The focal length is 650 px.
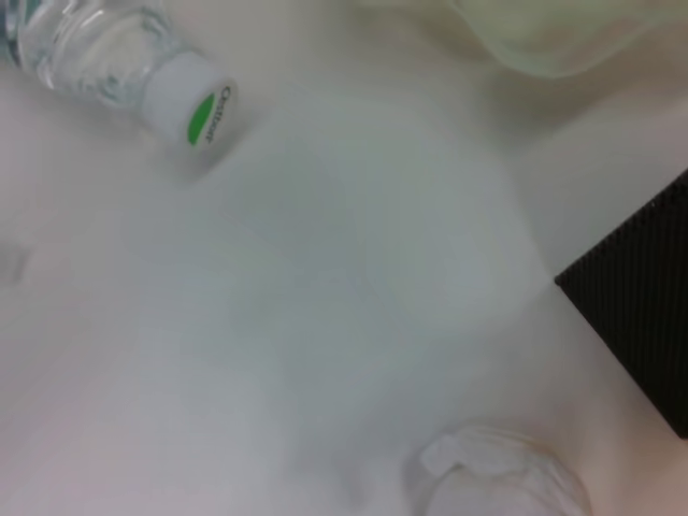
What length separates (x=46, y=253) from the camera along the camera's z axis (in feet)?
0.81

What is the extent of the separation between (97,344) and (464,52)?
0.18 meters

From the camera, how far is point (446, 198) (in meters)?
0.25

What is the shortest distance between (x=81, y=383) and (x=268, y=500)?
3.11 inches

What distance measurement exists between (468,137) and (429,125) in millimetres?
16

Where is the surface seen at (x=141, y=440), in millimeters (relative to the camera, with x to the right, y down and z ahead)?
(-73, 63, 229)

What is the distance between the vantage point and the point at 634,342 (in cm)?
22.0

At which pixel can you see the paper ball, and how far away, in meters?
(495, 473), 0.226 meters

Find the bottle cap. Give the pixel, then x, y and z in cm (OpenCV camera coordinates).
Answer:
(195, 102), at (-5.3, -5.3, 22.0)

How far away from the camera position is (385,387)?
23.4 cm

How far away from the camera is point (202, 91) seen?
0.22 m

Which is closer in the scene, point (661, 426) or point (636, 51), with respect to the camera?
point (661, 426)

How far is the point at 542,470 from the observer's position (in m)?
0.23

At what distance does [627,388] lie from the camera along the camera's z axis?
234 millimetres

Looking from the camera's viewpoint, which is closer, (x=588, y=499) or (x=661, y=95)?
(x=588, y=499)

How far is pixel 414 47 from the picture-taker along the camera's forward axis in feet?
0.89

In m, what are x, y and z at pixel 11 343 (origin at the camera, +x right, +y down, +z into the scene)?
(-0.123, 0.030, 0.239)

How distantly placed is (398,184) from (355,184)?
0.67 inches
